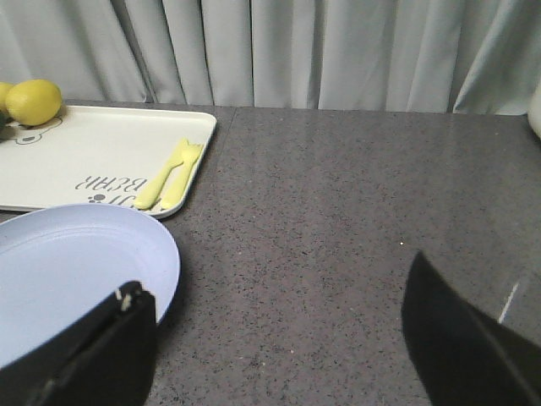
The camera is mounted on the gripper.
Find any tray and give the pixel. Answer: (102, 156)
